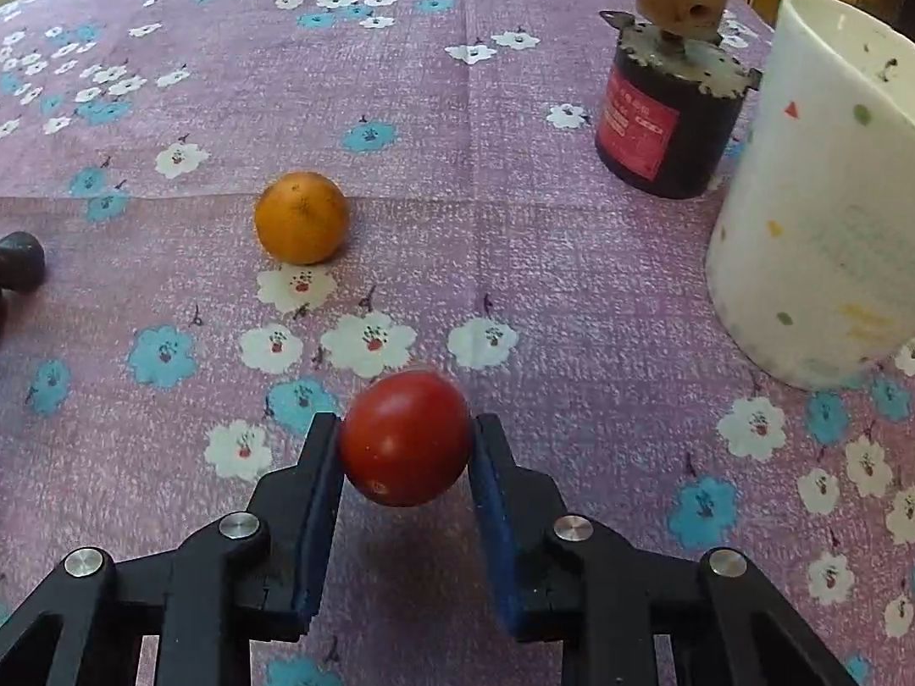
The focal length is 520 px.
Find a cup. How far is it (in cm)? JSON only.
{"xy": [821, 262], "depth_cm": 10.3}
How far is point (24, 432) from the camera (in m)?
0.143
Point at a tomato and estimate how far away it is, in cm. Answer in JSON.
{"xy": [407, 430], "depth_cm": 10.3}
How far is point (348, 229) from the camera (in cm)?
18.7
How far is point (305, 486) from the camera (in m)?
0.090
